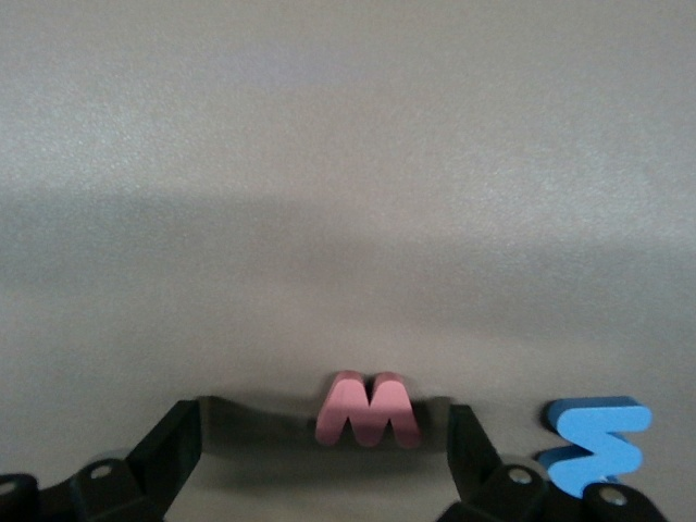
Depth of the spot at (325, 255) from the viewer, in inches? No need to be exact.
6 in
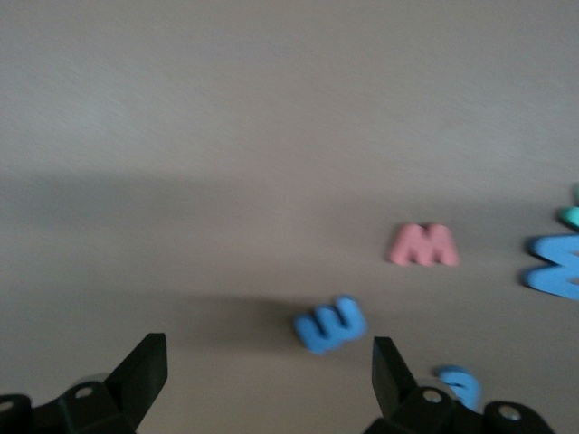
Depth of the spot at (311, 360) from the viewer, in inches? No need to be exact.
9 in
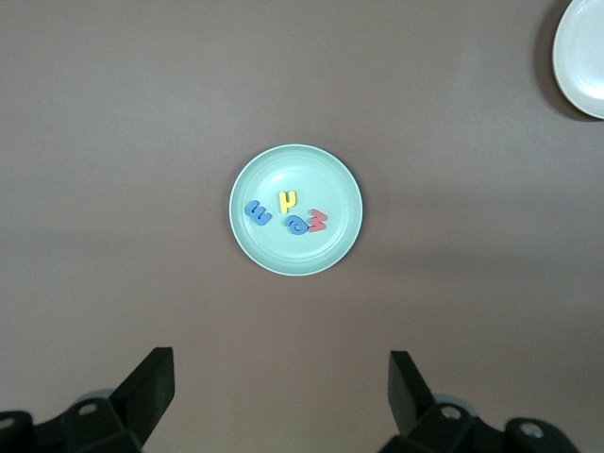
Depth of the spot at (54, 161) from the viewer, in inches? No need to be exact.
22 in
